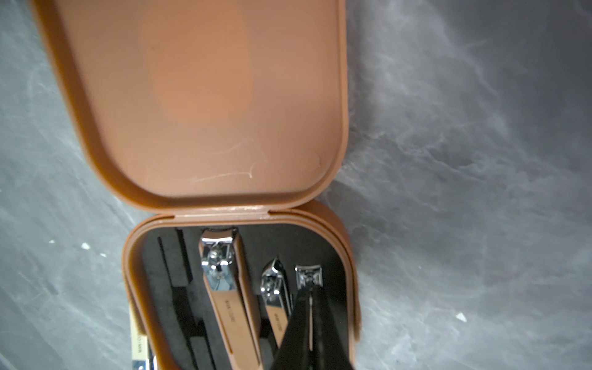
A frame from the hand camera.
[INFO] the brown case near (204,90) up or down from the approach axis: Up
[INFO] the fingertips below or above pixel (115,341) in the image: Above
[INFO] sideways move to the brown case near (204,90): Left 3.7 cm
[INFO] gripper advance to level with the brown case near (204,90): 2.2 cm
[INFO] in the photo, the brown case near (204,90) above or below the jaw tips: Above
